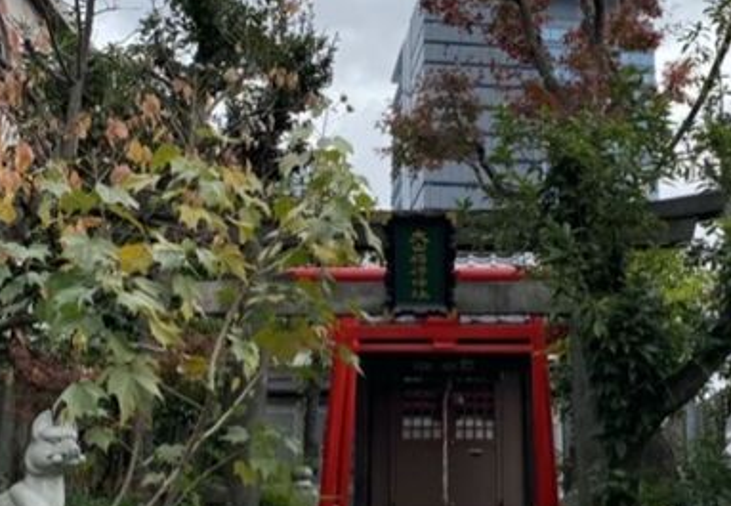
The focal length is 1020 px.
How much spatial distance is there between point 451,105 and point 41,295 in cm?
764

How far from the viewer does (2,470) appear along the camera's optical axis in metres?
6.74

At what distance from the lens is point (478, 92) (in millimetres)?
12404

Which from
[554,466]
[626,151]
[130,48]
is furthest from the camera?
[554,466]

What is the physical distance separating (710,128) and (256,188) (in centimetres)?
313

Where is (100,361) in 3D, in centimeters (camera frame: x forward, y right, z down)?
(569, -146, 60)

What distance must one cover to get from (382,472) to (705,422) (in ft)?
13.9

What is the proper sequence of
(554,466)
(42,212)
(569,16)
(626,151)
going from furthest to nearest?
(569,16), (554,466), (626,151), (42,212)

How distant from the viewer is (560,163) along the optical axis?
20.6ft

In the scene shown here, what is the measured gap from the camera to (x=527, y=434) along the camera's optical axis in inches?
477

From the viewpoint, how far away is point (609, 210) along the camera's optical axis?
624 cm

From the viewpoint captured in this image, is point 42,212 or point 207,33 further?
point 207,33

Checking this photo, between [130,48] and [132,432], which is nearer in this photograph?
[132,432]

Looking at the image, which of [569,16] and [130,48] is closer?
[130,48]

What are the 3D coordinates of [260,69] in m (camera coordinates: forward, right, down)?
(8.38, -0.84, -1.48)

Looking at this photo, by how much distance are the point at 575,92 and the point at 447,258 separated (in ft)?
13.1

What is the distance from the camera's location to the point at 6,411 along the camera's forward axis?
7005 mm

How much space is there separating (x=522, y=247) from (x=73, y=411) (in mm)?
3454

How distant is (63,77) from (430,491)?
7.20m

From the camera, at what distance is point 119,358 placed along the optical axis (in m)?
4.18

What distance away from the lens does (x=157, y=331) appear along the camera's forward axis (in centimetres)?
413

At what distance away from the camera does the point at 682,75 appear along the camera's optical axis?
11.0m

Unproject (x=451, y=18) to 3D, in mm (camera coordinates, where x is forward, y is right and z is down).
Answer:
(12131, 1027, -2787)
